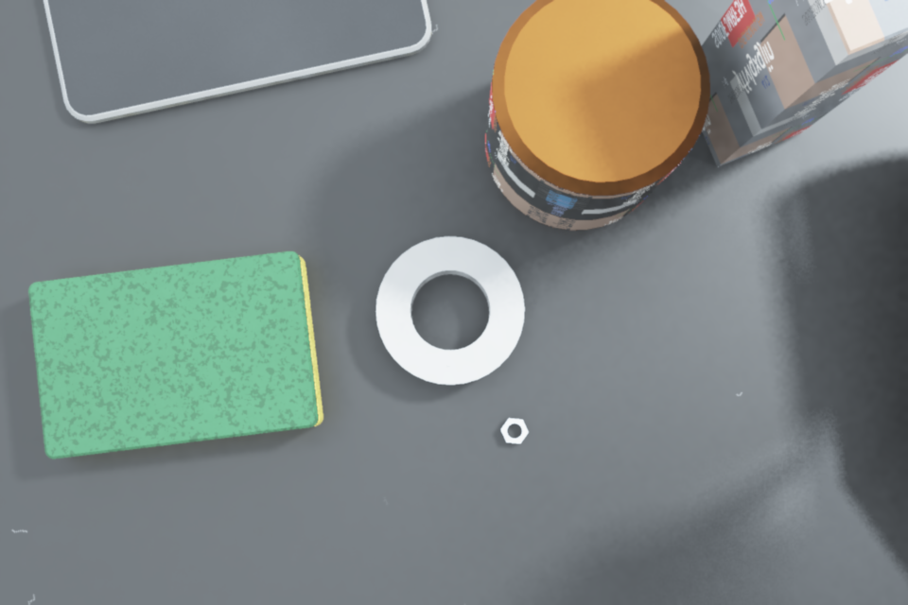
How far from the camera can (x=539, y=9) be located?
471 millimetres

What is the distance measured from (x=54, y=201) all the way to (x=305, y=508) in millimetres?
163

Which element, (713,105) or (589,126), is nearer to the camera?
(589,126)

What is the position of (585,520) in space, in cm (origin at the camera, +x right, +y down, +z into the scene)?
(5.4, 8.9, 56.9)

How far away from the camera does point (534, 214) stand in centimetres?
55.5

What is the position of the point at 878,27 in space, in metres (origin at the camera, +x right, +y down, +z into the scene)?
(0.117, -0.076, 0.386)

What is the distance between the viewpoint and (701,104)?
1.542 ft

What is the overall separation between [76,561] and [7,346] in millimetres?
93

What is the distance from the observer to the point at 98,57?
57.3 centimetres

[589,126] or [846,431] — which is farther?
[846,431]

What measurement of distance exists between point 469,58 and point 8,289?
0.698ft

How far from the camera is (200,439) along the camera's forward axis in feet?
1.794

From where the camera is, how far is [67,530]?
56.9cm

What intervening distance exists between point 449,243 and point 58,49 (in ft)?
0.591

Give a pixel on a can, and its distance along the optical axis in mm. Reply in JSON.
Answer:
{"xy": [593, 108], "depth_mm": 469}

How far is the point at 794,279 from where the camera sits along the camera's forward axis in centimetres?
57.5

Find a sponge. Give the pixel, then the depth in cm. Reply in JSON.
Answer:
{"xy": [175, 354], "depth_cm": 54.9}

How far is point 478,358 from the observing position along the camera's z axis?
21.83 inches
